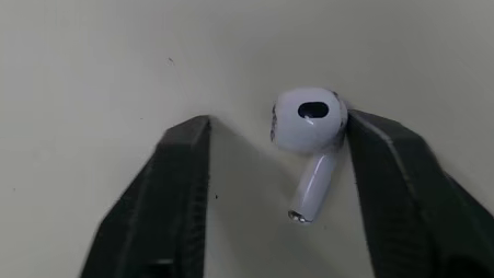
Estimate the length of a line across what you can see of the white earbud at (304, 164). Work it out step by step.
Actual size ≈ 3.1 cm
Opposite edges: (299, 222), (312, 88)
Size in pixels = √((312 - 299)² + (222 - 88)²) = 135 px
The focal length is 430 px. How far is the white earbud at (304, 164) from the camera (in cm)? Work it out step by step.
Distance from the camera = focal length · actual size / size in pixels = 430 · 3.1 / 135 = 9.9 cm
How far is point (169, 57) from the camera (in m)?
0.103
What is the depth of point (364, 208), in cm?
8.2
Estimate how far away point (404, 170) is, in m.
0.068
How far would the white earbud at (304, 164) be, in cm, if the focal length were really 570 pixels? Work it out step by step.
Distance from the camera = focal length · actual size / size in pixels = 570 · 3.1 / 135 = 13.1 cm
